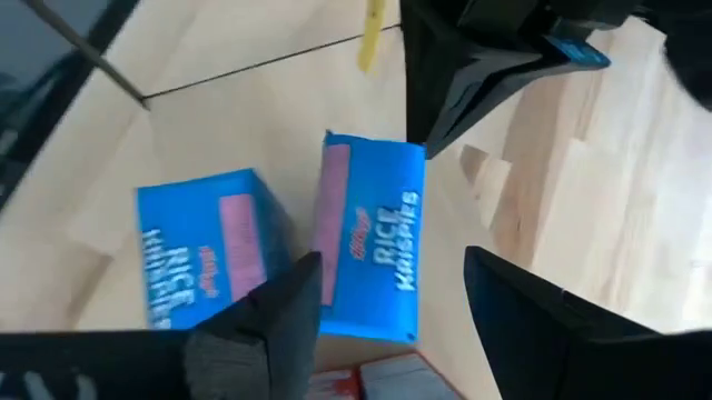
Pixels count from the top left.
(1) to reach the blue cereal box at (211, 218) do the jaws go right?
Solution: no
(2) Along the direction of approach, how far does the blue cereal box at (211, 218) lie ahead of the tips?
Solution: About 0.5 in, forward only.
